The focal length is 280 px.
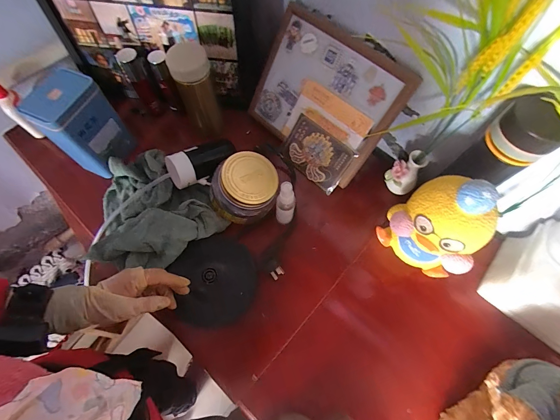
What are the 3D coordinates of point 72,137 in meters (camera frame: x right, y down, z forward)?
(-0.352, -0.123, 0.477)

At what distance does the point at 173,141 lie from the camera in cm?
70.3

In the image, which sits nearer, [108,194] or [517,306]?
[517,306]

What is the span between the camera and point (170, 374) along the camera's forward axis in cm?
94.1

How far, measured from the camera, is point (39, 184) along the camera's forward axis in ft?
2.780

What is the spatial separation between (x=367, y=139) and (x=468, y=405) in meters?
0.438

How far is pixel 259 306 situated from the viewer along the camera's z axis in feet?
1.620

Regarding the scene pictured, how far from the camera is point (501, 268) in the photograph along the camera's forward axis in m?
0.485

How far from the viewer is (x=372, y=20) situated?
454 mm

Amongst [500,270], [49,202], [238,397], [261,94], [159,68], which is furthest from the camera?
[49,202]

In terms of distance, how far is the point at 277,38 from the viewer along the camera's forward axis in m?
0.548

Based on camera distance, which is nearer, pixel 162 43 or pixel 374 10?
pixel 374 10

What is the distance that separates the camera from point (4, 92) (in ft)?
1.840

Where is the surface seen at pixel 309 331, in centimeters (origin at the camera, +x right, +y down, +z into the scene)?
(5.0, 20.6, 47.8)

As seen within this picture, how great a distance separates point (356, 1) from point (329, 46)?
0.077m

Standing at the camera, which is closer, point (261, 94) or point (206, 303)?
point (206, 303)

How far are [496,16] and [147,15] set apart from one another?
0.564 metres

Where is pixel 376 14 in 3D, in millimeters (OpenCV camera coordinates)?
(151, -306, 441)

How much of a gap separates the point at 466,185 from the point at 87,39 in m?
0.753

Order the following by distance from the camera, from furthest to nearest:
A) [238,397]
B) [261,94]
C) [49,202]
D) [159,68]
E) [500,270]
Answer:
[49,202] > [261,94] > [159,68] > [500,270] > [238,397]

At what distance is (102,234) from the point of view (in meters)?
0.534

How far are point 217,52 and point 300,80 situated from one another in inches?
6.88

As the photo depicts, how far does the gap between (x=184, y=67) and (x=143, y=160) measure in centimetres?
19.4
